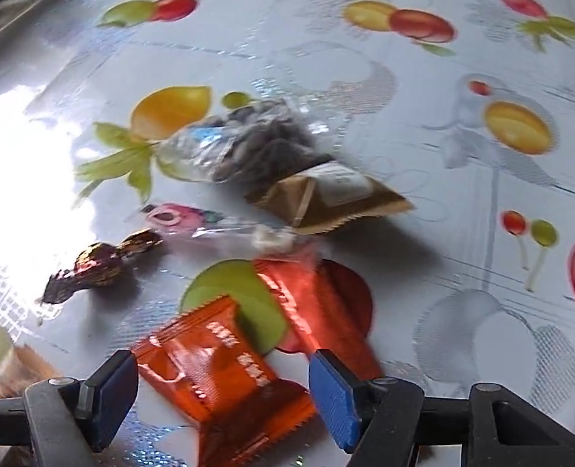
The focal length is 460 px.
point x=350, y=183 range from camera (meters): 0.22
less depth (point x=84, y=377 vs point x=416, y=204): point x=84, y=377
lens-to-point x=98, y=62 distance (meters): 0.35
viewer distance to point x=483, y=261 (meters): 0.24
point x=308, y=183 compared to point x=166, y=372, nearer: point x=166, y=372
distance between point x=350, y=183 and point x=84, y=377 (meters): 0.16
